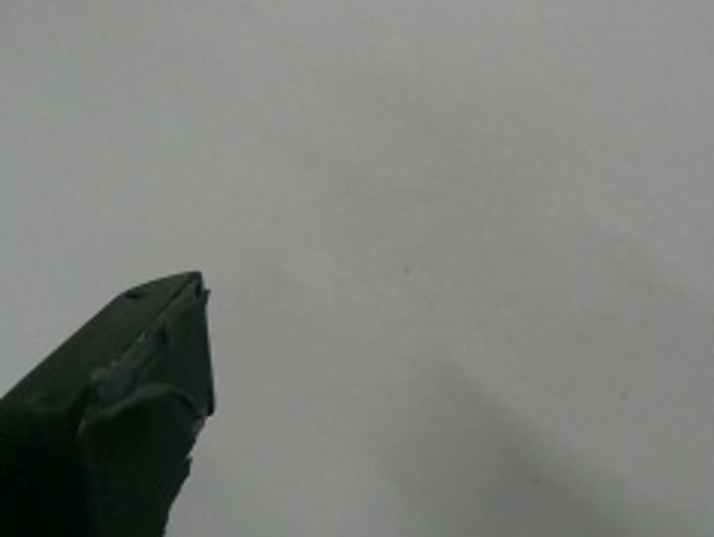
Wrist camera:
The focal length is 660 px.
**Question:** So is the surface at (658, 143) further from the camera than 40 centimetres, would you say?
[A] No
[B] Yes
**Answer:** A

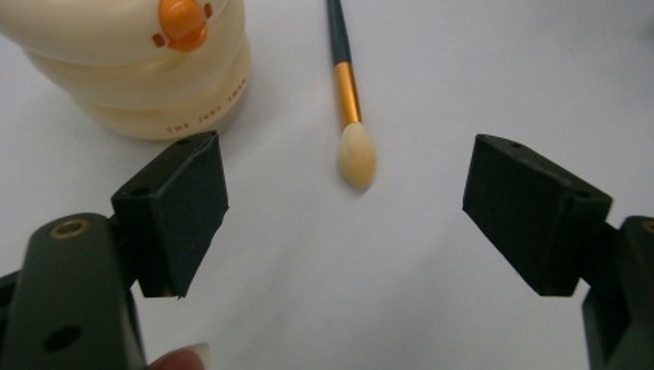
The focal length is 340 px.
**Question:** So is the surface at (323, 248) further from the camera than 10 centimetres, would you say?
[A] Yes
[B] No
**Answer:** A

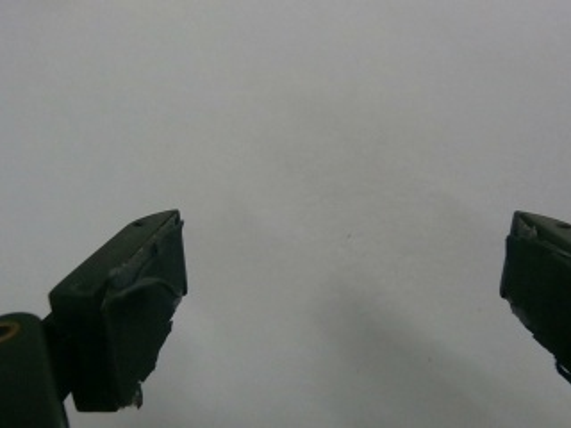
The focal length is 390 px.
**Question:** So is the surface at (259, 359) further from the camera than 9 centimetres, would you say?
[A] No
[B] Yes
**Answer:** B

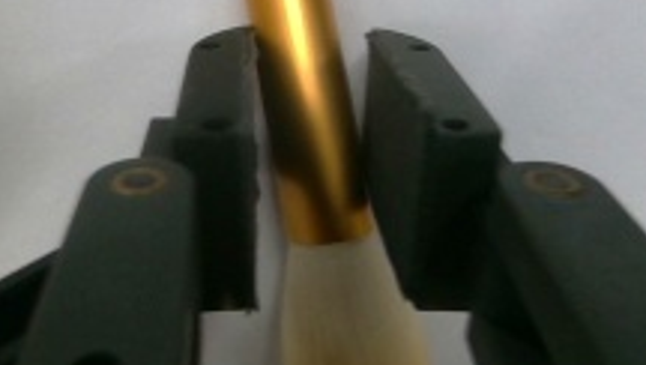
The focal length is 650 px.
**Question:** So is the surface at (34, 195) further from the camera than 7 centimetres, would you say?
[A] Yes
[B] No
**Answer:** A

